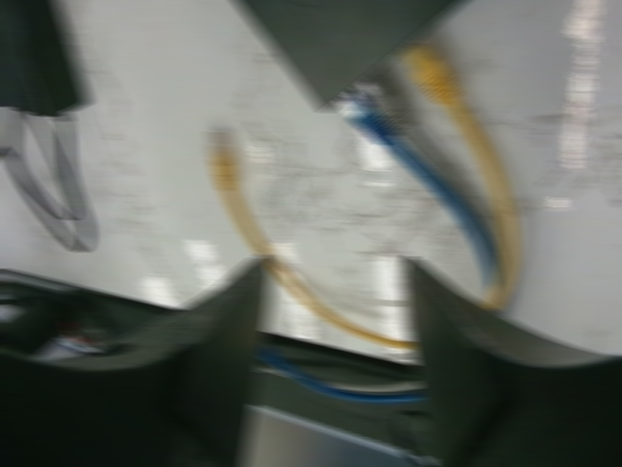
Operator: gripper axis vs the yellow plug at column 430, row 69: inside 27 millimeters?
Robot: nope
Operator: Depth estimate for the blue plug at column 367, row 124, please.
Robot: 233 millimeters
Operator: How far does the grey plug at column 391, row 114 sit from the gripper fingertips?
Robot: 110 millimeters
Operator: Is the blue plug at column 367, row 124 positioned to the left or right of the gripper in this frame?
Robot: right
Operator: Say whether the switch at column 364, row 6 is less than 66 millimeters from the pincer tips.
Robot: nope
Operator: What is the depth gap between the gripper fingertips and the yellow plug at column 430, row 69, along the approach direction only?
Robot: 105 millimeters
